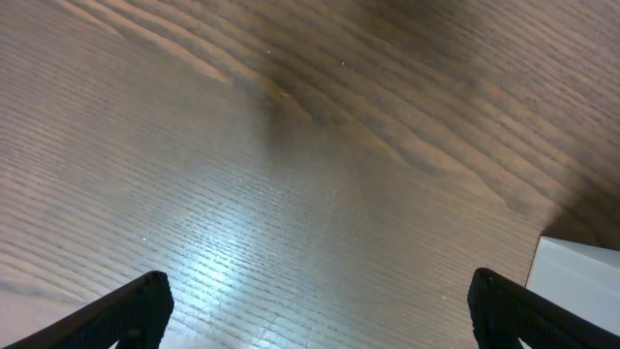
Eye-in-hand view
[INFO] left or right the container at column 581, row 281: right
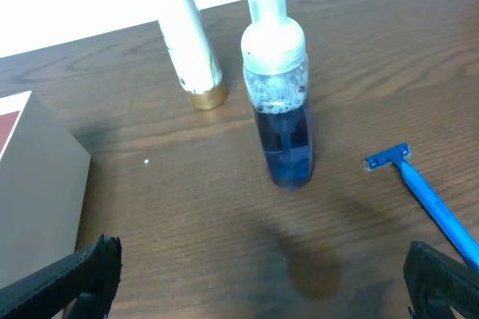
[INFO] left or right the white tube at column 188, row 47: left
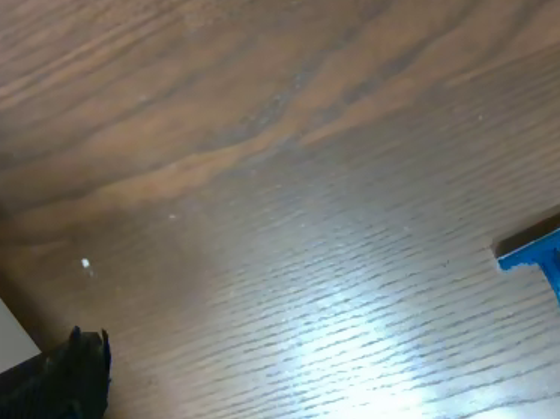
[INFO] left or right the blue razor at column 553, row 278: right
